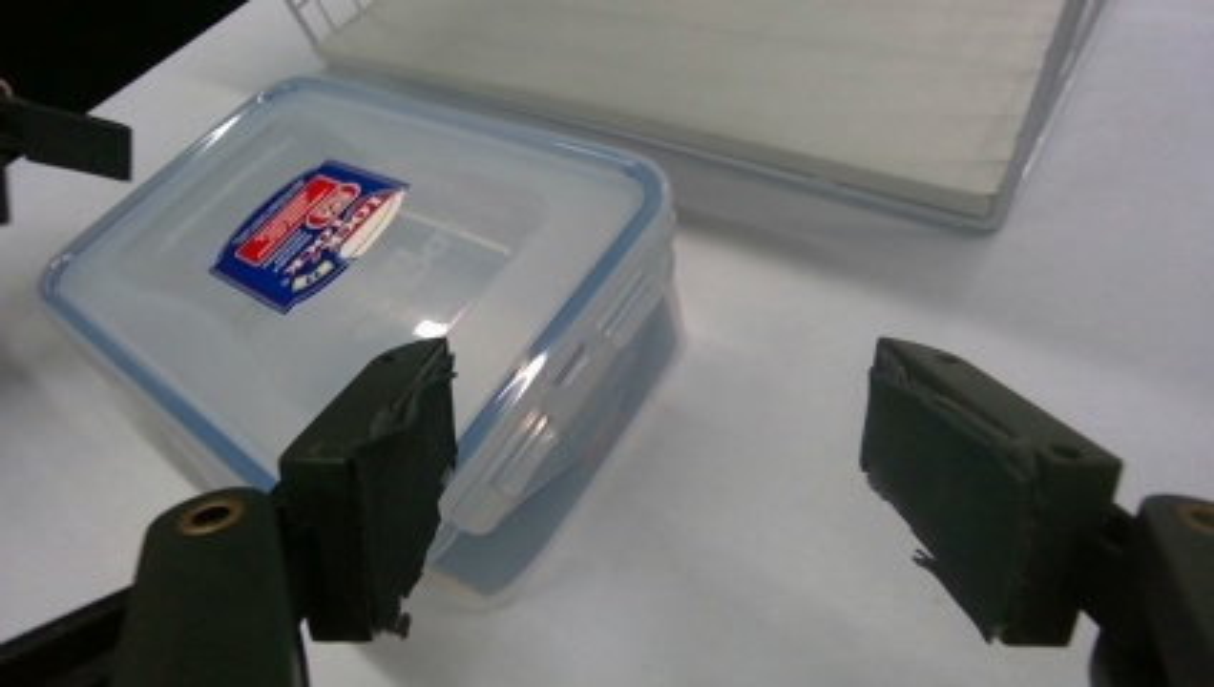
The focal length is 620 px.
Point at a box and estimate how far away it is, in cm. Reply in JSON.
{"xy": [493, 250], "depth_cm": 16.3}
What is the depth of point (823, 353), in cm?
20.0
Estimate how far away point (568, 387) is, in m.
0.15
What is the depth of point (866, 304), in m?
0.20
